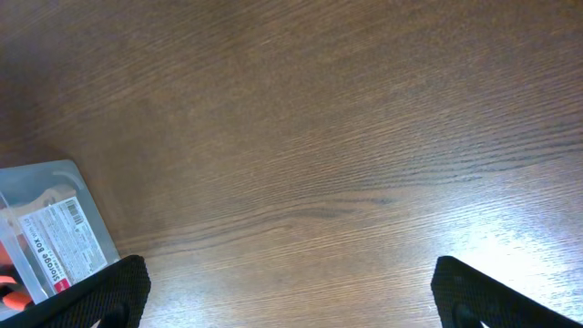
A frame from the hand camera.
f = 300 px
Question: i need the depth for point (255, 21)
Answer: 10.1 inches.

Question: How far back from the lens is point (372, 145)?
Answer: 10.3 inches.

Question: Point (330, 219) from point (423, 100), distance?
Answer: 5.3 inches.

Question: What's the distance from my viewpoint to point (330, 219)?
Answer: 11.2 inches.

Question: Depth of point (150, 35) from the viewer?
Answer: 10.9 inches.

Question: Tell me how far into the scene point (339, 76) sits, measured from the camera.
Answer: 10.0 inches.

Question: please estimate depth for point (236, 27)
Answer: 10.3 inches.

Question: I want to know how far point (423, 100) is from the camera.
Answer: 9.6 inches.

